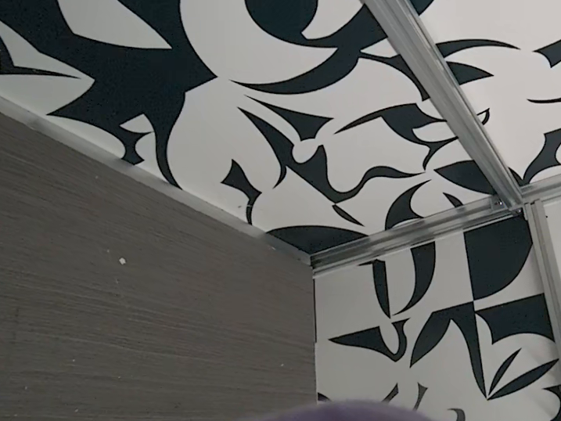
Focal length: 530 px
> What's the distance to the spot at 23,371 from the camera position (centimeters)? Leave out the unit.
59.8
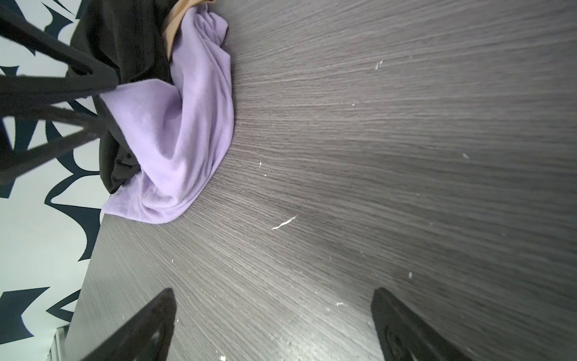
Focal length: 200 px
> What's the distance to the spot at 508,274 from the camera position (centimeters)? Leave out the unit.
8.4
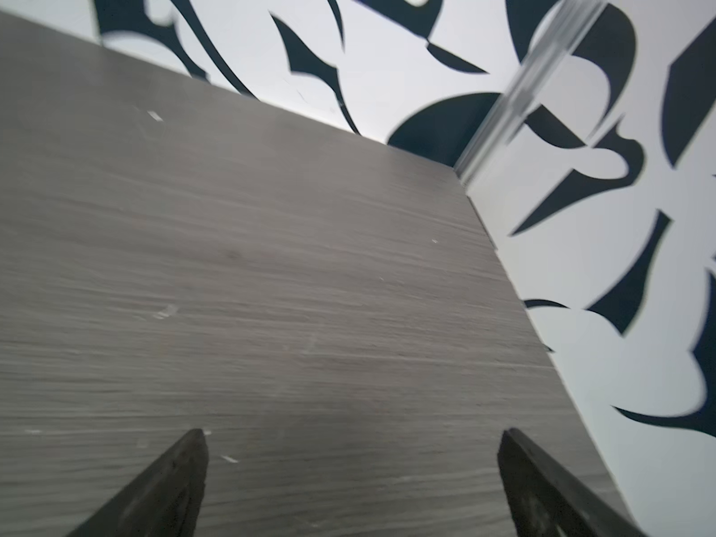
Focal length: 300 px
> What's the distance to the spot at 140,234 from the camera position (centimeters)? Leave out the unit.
20.7
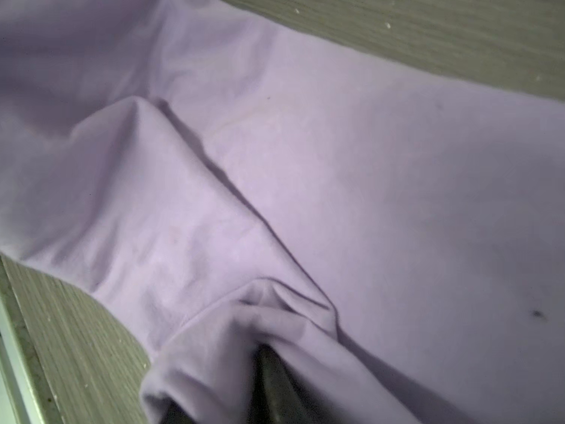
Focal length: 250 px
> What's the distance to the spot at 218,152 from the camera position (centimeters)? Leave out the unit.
12.6
